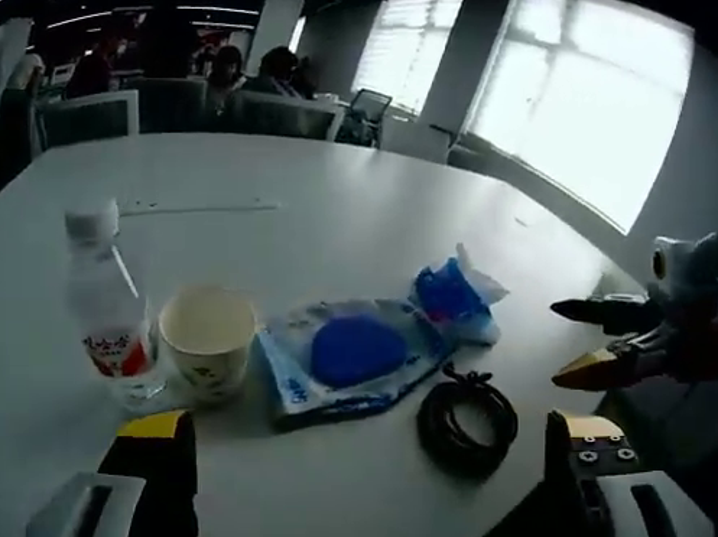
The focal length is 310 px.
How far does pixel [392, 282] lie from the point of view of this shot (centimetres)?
roughly 45.1 cm
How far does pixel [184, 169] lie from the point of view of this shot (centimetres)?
roughly 62.4 cm
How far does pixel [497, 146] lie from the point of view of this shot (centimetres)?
roughly 242.6 cm
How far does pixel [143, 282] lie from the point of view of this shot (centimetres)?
roughly 32.7 cm
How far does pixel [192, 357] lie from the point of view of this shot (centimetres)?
roughly 17.9 cm
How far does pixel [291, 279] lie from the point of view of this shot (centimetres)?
roughly 40.4 cm
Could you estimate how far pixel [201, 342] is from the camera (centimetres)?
roughly 22.5 cm
